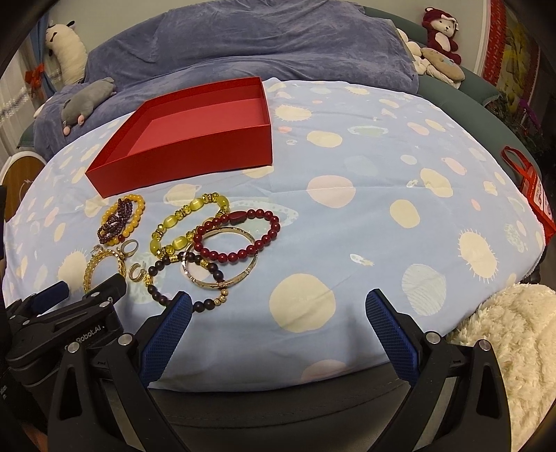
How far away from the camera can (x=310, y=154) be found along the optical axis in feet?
0.797

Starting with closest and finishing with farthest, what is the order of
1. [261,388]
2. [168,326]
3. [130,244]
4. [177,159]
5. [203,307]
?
1. [168,326]
2. [261,388]
3. [203,307]
4. [130,244]
5. [177,159]

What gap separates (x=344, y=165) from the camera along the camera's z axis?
230mm

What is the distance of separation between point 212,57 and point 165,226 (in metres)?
1.263

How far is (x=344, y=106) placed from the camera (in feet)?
1.111

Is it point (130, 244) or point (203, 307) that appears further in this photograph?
point (130, 244)

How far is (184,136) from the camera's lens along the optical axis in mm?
288

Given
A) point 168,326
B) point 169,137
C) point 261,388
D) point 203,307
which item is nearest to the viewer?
point 168,326

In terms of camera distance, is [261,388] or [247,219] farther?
[247,219]

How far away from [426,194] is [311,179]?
138 millimetres

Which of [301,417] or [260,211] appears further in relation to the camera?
[260,211]

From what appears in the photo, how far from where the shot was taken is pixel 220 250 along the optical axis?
17.2 centimetres

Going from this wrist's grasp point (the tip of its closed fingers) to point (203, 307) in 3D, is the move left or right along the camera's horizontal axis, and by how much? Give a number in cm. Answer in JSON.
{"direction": "left", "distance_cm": 5.5}

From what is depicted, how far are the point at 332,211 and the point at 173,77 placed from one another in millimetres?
1151

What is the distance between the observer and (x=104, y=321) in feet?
0.264

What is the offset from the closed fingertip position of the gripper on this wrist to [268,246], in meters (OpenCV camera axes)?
(-0.009, -0.027, 0.043)

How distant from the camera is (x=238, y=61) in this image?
78.7 cm

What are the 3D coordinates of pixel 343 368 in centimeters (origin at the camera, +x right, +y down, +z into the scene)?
(4.2, 8.8, 11.7)

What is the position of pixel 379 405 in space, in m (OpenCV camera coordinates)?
(0.066, 0.114, 0.097)

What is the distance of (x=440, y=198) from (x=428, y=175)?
0.042 meters

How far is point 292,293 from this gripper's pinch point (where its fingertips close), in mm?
23

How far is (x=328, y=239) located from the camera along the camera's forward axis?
175mm

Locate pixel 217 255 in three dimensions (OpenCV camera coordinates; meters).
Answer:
(-0.047, 0.016, 0.159)

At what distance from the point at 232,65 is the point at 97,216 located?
3.089 feet

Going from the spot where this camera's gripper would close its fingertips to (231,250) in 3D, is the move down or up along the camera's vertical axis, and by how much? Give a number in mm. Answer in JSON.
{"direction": "up", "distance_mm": 23}

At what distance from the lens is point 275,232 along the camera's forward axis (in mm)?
174

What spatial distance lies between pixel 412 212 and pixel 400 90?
109.8 centimetres
